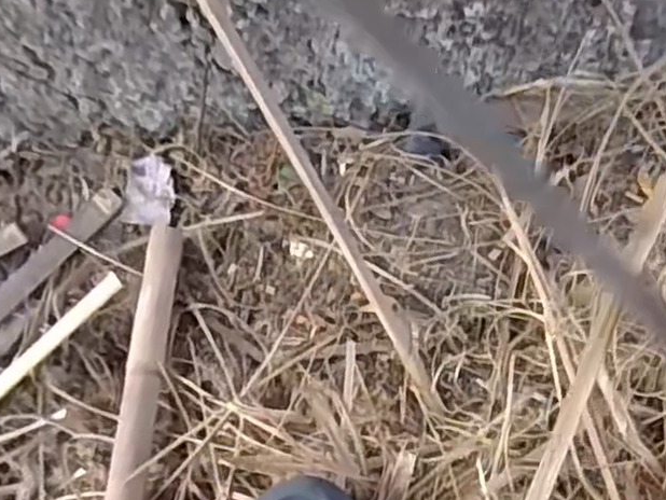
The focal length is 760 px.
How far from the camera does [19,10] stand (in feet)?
2.660

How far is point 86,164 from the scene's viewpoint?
94.7 centimetres

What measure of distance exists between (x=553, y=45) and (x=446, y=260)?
0.863 feet

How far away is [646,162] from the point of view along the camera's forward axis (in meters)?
0.837

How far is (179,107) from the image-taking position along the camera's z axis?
918 mm

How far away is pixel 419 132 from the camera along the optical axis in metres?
0.890

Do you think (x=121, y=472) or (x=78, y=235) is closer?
(x=121, y=472)

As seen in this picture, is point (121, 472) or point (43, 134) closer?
point (121, 472)

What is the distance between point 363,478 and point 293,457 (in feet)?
0.243

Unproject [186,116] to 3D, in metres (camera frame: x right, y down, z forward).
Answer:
(-0.160, -0.147, 0.925)

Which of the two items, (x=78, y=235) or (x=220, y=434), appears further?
(x=78, y=235)

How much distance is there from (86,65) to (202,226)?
198 mm

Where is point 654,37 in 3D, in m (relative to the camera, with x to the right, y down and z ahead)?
(0.364, -0.240, 0.849)

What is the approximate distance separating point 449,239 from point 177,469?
1.234 ft

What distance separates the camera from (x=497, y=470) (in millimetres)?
711

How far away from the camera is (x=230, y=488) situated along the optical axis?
769 mm

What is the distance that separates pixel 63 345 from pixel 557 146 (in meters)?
0.582

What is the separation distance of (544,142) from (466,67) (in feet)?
0.413

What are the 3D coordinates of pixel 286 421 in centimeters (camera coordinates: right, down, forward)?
(-4.5, 17.3, 76.5)

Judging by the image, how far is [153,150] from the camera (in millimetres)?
926

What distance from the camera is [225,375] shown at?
0.816 meters
